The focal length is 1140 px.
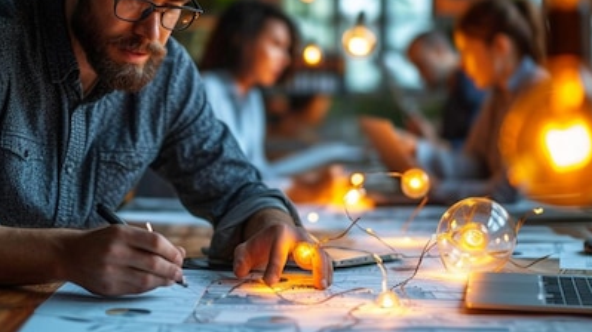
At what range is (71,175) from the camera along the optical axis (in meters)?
2.41

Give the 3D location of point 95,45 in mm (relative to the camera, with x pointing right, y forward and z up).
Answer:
(-408, 2308, 246)

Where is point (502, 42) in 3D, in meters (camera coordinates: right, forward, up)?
(0.81, 4.52, 0.49)

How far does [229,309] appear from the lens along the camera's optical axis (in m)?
1.80

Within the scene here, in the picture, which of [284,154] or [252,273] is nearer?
[252,273]

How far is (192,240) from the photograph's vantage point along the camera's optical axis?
2.66 metres

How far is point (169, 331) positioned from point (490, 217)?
78 centimetres

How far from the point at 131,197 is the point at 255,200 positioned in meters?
1.65

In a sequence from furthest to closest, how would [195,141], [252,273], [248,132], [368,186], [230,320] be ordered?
[248,132] > [368,186] > [195,141] > [252,273] > [230,320]

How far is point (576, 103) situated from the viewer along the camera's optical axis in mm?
1632

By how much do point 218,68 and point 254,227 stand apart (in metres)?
2.98

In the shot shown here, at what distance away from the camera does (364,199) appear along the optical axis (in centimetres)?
349

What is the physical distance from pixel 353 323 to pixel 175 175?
112 cm

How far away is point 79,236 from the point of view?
187 cm

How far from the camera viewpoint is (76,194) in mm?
2429

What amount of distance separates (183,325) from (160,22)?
0.80 m

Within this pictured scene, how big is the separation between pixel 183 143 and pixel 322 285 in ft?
2.65

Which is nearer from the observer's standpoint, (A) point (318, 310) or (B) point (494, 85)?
(A) point (318, 310)

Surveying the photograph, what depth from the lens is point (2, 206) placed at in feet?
7.47

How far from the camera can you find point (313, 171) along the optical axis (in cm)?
548

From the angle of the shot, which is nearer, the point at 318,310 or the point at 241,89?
the point at 318,310

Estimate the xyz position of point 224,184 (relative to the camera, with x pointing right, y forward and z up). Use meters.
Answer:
(-0.16, 2.64, -0.04)

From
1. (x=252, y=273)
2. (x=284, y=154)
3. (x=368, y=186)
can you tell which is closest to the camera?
(x=252, y=273)
